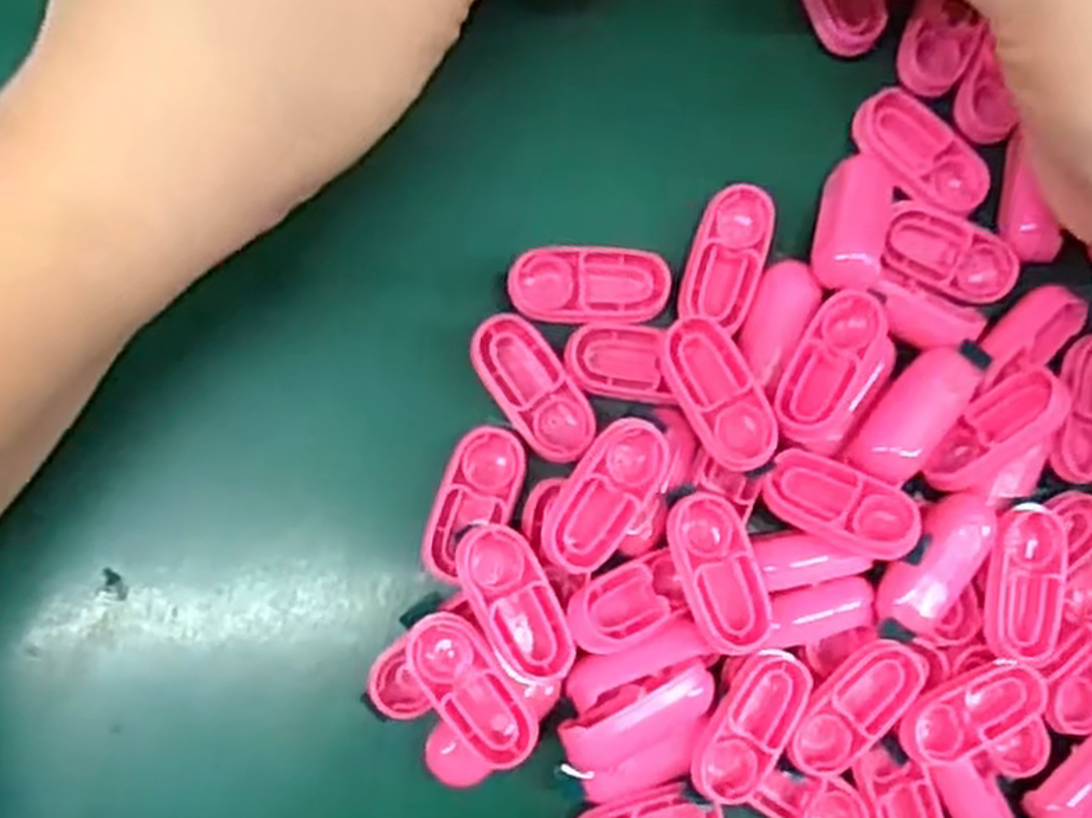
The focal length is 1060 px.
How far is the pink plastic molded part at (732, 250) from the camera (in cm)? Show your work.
Endpoints: (751, 186), (707, 320)
Actual span ~ 3.1 cm
Apparent span = sqrt((751 - 707)**2 + (320 - 186)**2) = 141 px
Distance from the camera = focal length * actual span / apparent span = 1060 * 3.1 / 141 = 23.3 cm
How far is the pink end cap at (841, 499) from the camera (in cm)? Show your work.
Endpoints: (765, 472), (919, 541)
Actual span ~ 3.6 cm
Apparent span = sqrt((919 - 765)**2 + (541 - 472)**2) = 169 px
Distance from the camera = focal length * actual span / apparent span = 1060 * 3.6 / 169 = 22.6 cm
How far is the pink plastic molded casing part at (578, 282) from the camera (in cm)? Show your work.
Endpoints: (505, 286), (672, 286)
Actual span ~ 3.6 cm
Apparent span = 672 - 505 = 167 px
Distance from the camera = focal length * actual span / apparent span = 1060 * 3.6 / 167 = 22.9 cm
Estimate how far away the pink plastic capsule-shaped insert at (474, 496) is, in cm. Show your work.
Endpoints: (504, 428), (443, 582)
Actual span ~ 3.5 cm
Apparent span = sqrt((504 - 443)**2 + (582 - 428)**2) = 166 px
Distance from the camera = focal length * actual span / apparent span = 1060 * 3.5 / 166 = 22.3 cm
